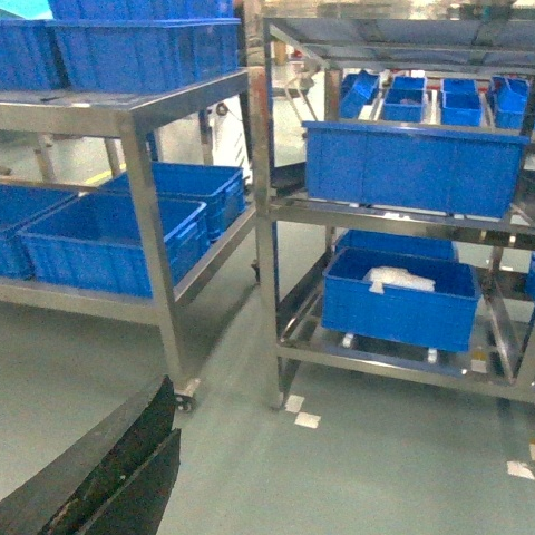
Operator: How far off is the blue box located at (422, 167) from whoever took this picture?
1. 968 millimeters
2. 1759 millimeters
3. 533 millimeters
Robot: 1
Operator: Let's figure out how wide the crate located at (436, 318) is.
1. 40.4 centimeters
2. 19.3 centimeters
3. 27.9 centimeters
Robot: 1
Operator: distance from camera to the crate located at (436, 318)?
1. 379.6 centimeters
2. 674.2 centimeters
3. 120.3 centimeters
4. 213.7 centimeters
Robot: 3
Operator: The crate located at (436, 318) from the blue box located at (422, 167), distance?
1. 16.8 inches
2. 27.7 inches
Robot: 1
